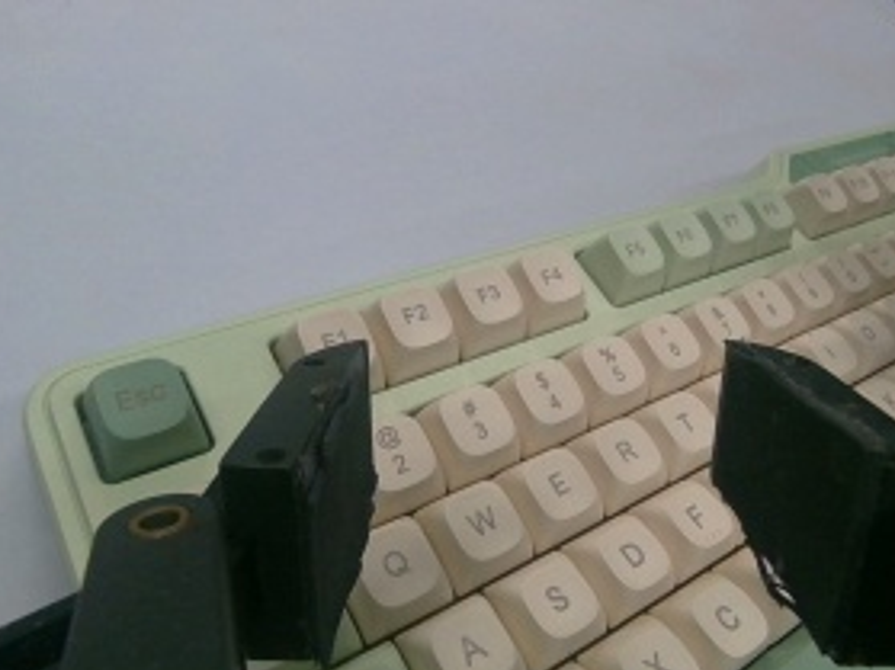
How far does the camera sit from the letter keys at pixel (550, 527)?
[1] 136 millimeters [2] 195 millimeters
[1] 136 millimeters
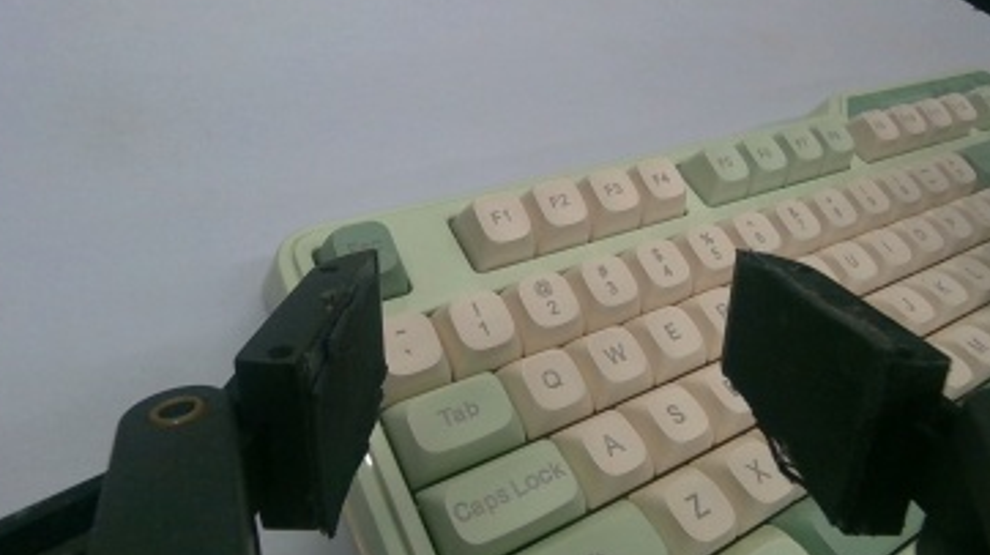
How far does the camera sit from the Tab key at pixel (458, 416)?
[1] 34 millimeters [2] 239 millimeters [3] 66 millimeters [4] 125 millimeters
[4] 125 millimeters
